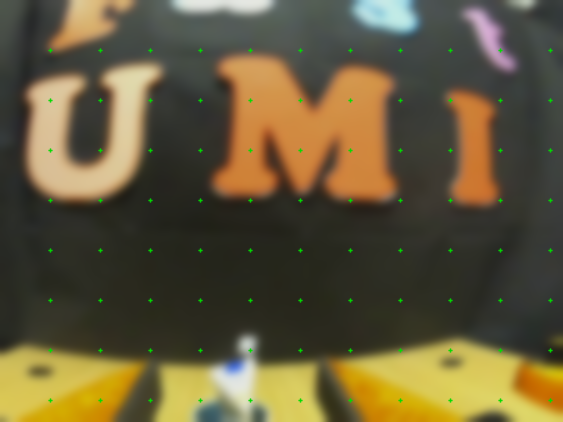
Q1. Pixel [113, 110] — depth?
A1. 0.548 m

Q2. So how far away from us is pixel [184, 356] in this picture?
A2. 0.584 m

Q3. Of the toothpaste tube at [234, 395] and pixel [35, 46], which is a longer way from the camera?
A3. pixel [35, 46]

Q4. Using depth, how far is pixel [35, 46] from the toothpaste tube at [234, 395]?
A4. 0.958 m

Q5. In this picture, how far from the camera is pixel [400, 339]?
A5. 0.682 m

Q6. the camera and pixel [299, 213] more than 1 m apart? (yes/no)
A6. no

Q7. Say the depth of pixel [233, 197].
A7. 0.600 m

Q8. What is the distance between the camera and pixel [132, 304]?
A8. 0.563 m

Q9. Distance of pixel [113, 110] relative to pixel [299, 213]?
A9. 0.448 m

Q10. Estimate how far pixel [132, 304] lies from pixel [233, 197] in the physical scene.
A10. 0.322 m

